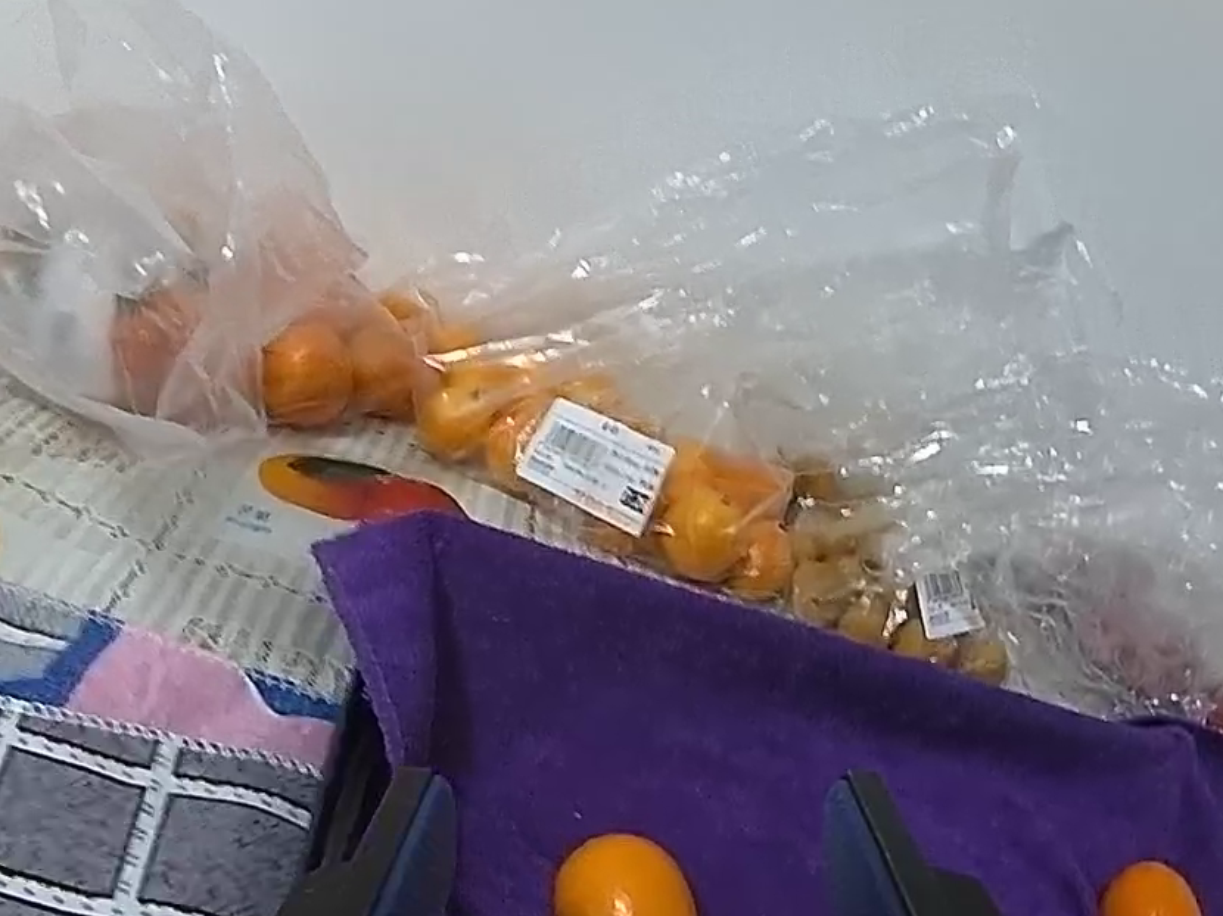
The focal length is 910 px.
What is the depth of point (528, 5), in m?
0.343
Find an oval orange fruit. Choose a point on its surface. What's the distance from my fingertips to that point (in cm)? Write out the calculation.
Where the fingertips would meet: pixel (638, 799), depth: about 13.1 cm
Oval orange fruit: pixel (628, 909), depth: about 18.4 cm
Forward = object depth - fingertip depth = 18.4 - 13.1 = 5.3 cm
Right of the fingertips: about -0.2 cm
Down from the fingertips: about 3.9 cm
Distance = sqrt(forward^2 + right^2 + down^2) = sqrt(5.3^2 + (-0.2)^2 + 3.9^2) = 6.6 cm
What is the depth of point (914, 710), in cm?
30.7
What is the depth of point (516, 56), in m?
0.356
